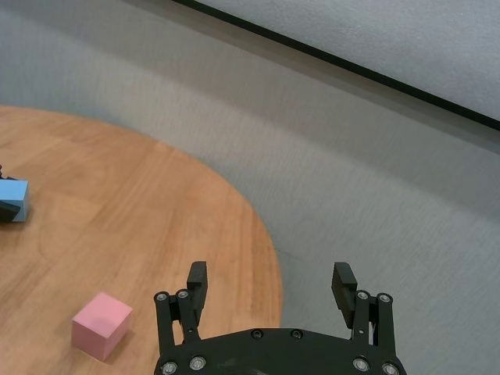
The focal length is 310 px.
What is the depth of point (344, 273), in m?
0.157
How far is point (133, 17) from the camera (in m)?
0.516
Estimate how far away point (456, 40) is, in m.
0.399
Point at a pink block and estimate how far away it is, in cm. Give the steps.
Pixel: (99, 327)
Opposite edges: (78, 313), (122, 337)
Size in the image = √((122 − 78)² + (337 − 313)²) = 50 px
Physical size ≈ 3.9 cm
Distance = focal length × physical size ÷ size in the image = 310 × 3.9 ÷ 50 = 24.2 cm
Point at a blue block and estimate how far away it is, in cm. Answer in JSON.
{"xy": [12, 189], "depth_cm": 31.1}
